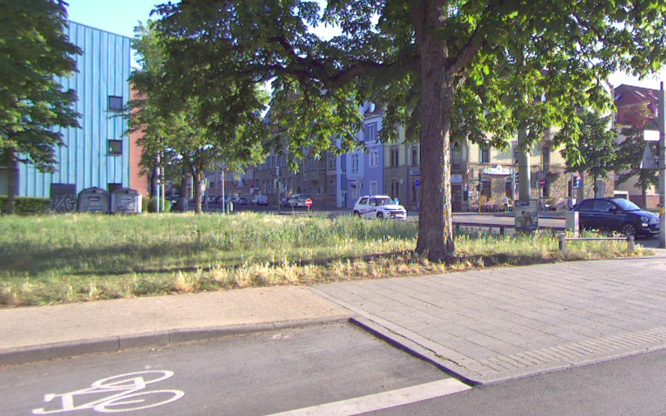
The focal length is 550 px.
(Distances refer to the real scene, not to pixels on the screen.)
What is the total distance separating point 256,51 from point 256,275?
5.85 m

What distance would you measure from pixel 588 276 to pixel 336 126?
26.8ft

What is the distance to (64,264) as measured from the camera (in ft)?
29.7

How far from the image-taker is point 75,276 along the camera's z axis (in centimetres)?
801

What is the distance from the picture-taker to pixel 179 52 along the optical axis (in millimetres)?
10927

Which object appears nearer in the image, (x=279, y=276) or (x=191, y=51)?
(x=279, y=276)

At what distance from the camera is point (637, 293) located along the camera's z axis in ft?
23.2

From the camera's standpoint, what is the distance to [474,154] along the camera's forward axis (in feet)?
186

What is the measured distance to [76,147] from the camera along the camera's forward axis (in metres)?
43.5

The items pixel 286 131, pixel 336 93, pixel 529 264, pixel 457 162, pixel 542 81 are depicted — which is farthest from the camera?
pixel 457 162

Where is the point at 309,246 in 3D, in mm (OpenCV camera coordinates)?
(-414, 704, 10716)

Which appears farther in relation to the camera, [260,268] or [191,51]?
[191,51]

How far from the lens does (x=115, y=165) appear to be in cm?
4465

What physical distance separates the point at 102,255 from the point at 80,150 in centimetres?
3643

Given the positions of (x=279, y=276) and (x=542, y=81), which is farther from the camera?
(x=542, y=81)

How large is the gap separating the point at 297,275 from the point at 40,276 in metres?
3.36

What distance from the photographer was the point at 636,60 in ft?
37.8

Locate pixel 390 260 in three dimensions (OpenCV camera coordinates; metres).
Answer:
(0.98, 0.85, 9.25)

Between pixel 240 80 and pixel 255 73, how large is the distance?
2.24 ft

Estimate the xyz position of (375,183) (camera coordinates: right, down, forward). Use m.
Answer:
(5.48, -3.04, 69.46)

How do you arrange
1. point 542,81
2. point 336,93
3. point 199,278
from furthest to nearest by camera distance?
point 336,93, point 542,81, point 199,278

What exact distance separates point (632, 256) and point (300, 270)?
659 cm

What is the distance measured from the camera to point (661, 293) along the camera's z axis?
275 inches
